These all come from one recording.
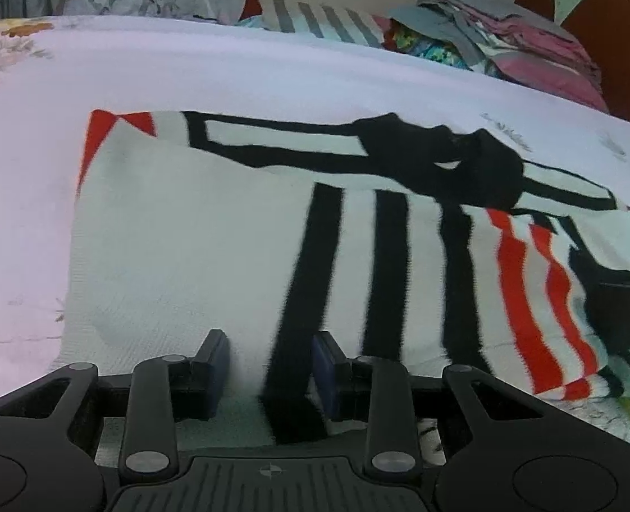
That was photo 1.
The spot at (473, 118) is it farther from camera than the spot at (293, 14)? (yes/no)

no

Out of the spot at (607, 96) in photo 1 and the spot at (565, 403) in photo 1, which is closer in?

the spot at (565, 403) in photo 1

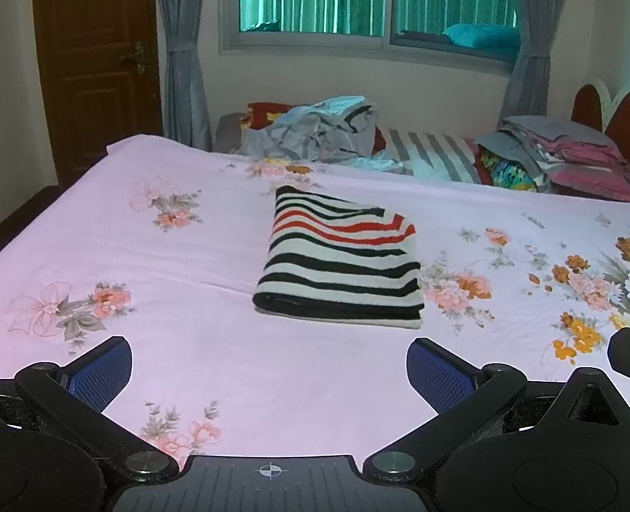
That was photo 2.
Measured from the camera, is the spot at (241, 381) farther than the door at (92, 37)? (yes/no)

no

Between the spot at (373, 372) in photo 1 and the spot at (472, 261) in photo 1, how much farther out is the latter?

0.120 metres

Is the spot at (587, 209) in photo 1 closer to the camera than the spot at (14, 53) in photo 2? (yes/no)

yes

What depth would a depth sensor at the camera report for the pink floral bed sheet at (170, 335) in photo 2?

0.512 metres

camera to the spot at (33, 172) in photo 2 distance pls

2.216 metres

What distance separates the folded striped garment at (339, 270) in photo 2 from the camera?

0.620 metres

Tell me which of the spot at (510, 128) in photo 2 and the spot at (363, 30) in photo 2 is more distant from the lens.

the spot at (363, 30) in photo 2

